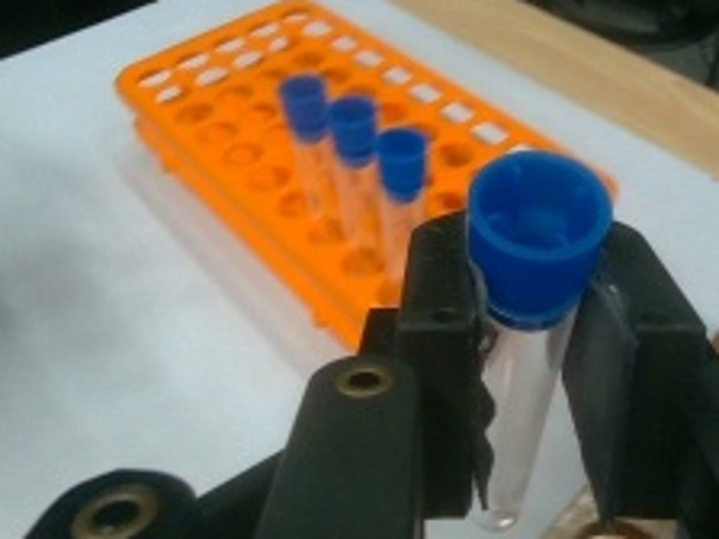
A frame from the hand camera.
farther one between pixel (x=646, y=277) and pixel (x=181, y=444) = pixel (x=181, y=444)
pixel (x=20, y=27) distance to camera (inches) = 37.9
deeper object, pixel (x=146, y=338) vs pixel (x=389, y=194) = pixel (x=146, y=338)
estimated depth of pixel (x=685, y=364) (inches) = 2.8
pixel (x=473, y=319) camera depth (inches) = 3.0
